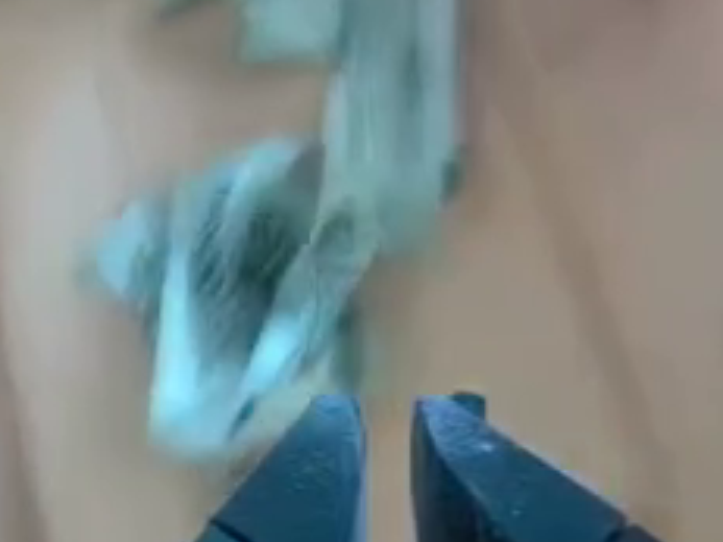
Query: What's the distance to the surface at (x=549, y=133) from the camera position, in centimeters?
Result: The depth is 18.6 centimeters.
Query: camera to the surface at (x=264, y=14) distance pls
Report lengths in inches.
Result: Roughly 8.3 inches.
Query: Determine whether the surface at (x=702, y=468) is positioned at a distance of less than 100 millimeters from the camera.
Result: No.
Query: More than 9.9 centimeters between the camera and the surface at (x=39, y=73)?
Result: Yes.
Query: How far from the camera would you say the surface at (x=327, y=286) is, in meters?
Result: I'd say 0.184 meters.
